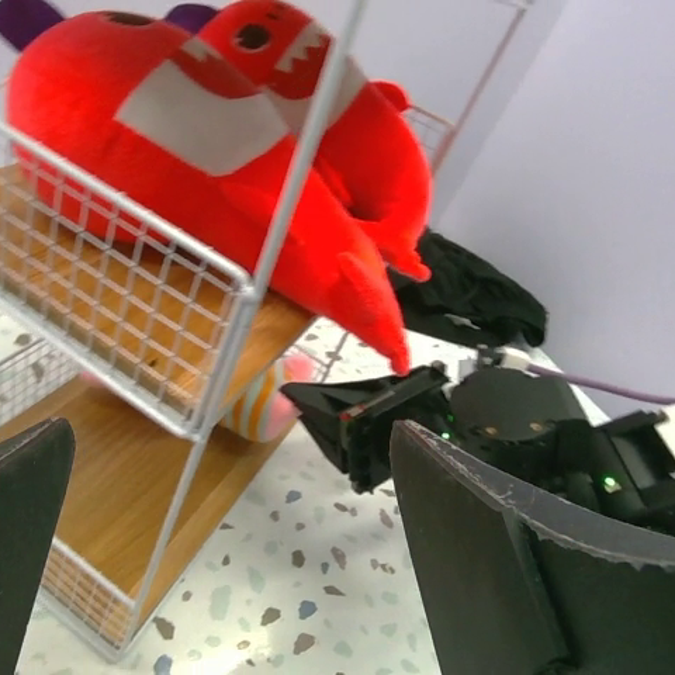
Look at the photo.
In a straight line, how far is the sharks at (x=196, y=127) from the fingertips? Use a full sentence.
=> From the fingertips, the distance to the sharks at (x=196, y=127) comes to 13.9 cm.
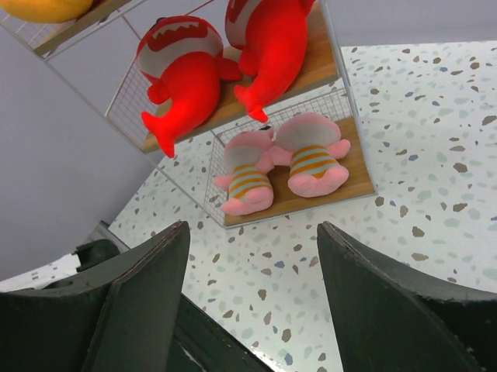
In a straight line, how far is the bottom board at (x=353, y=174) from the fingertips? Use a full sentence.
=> From the fingertips, the distance to the bottom board at (x=353, y=174) comes to 42.9 cm.
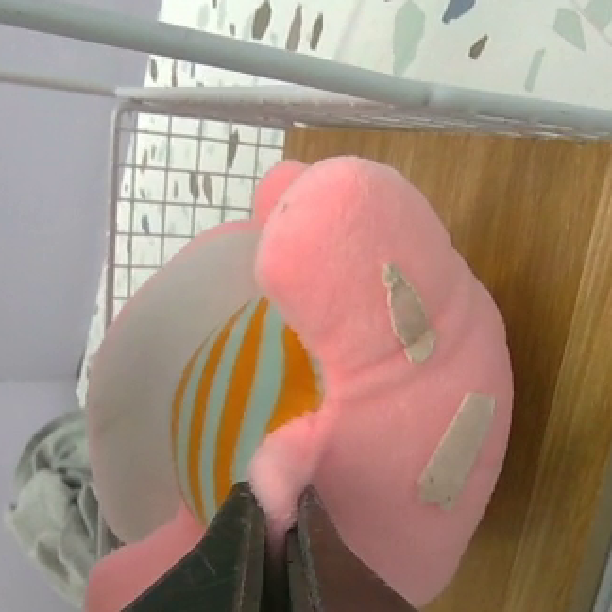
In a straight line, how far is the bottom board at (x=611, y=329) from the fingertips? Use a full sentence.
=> From the fingertips, the distance to the bottom board at (x=611, y=329) comes to 8.6 cm.
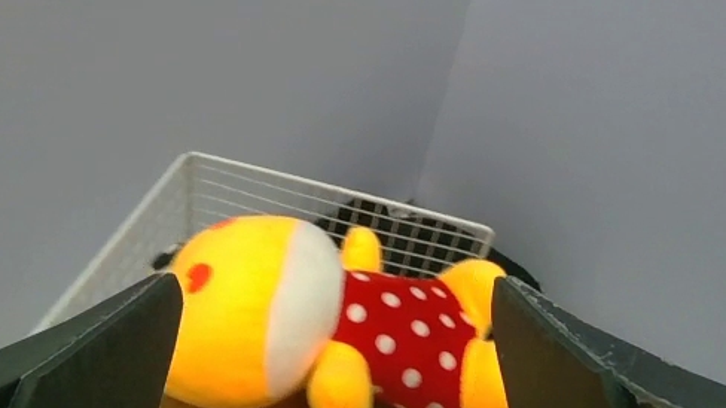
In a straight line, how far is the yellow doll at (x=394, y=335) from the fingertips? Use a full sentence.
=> From the fingertips, the distance to the yellow doll at (x=394, y=335) comes to 14.1 cm.
